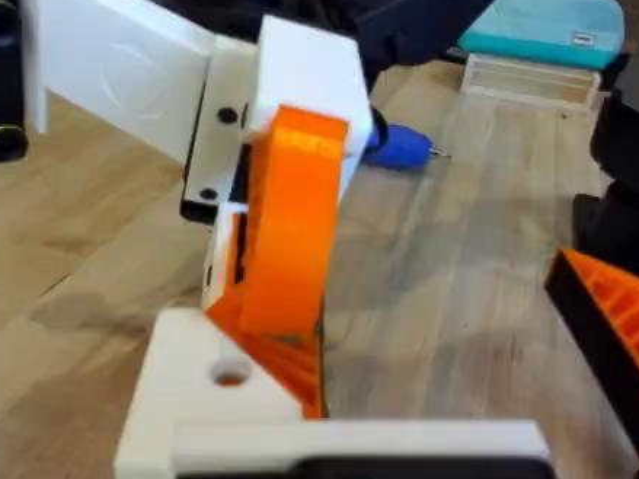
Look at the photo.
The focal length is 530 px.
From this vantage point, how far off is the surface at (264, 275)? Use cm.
around 12 cm
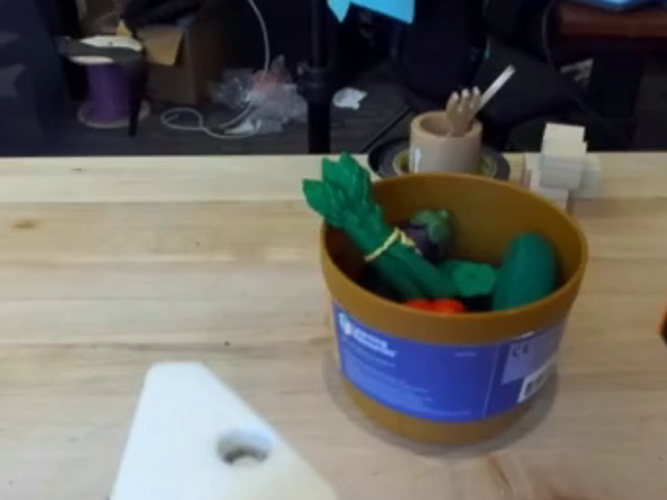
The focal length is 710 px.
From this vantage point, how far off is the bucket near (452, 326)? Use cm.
around 31 cm
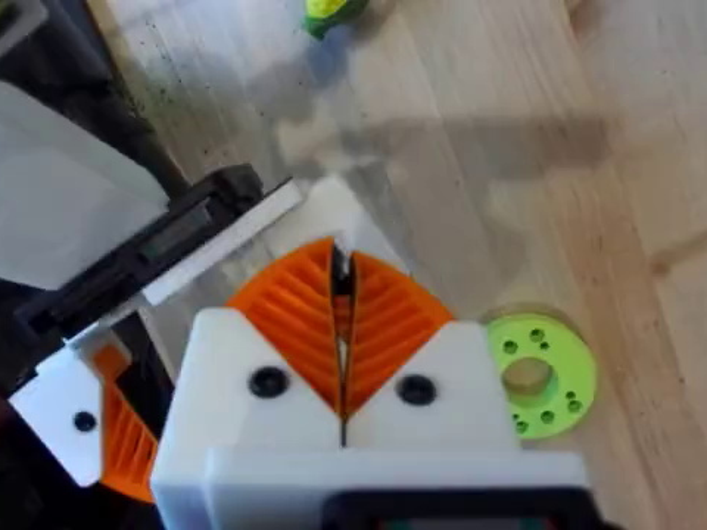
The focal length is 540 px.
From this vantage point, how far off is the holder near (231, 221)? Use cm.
around 20 cm
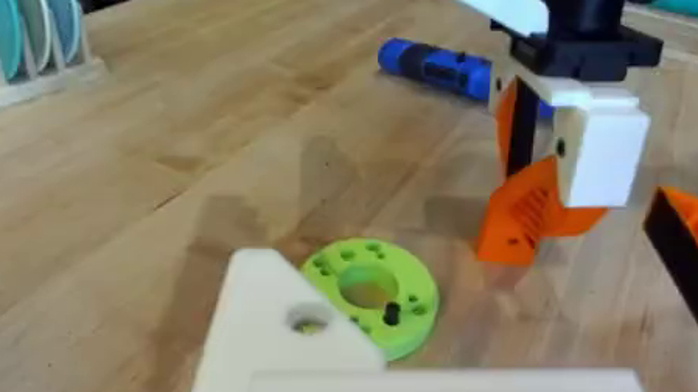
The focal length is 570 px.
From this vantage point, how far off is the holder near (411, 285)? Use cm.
around 35 cm
